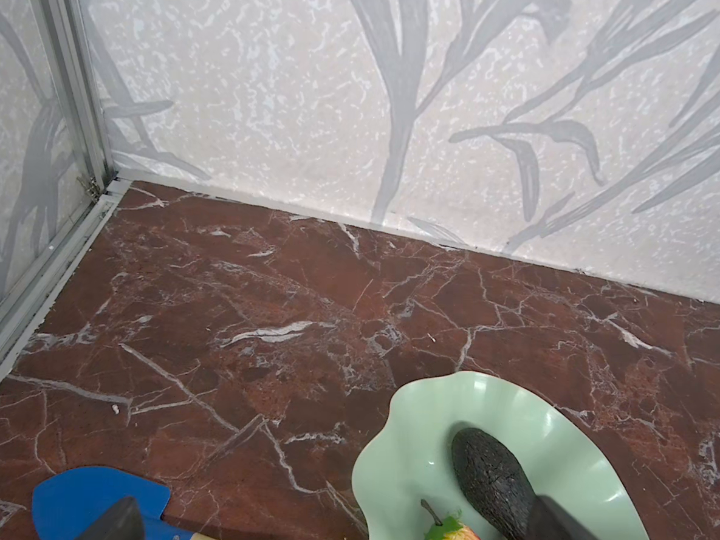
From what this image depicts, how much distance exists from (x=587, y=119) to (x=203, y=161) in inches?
19.09

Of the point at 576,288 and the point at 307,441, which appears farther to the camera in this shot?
the point at 576,288

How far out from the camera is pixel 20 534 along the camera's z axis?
0.871 feet

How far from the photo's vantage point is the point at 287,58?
467 millimetres

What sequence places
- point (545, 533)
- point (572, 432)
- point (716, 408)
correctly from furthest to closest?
point (716, 408) > point (572, 432) > point (545, 533)

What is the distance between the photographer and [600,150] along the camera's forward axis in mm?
533

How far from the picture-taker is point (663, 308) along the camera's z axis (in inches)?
24.01

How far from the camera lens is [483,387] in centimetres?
37.3

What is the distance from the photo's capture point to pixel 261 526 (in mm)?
307

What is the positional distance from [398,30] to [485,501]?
432 mm

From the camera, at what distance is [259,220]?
1.738 ft

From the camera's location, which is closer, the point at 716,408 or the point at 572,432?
the point at 572,432

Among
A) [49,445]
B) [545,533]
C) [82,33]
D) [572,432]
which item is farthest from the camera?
[82,33]

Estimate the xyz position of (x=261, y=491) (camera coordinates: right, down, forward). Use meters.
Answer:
(-0.081, 0.169, 0.323)

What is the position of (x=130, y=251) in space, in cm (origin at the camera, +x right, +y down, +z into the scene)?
(-26.0, -1.9, 44.6)

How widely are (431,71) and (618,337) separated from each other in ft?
1.287

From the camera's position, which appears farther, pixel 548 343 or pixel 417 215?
pixel 417 215

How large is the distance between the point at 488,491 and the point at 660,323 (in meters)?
0.415

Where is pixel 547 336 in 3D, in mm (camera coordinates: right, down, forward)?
(229, 78, 519)

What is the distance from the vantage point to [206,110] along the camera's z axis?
50.7cm

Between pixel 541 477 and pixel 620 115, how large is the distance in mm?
393

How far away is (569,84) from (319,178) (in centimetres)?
31.1

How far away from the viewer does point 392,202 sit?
58.8 cm
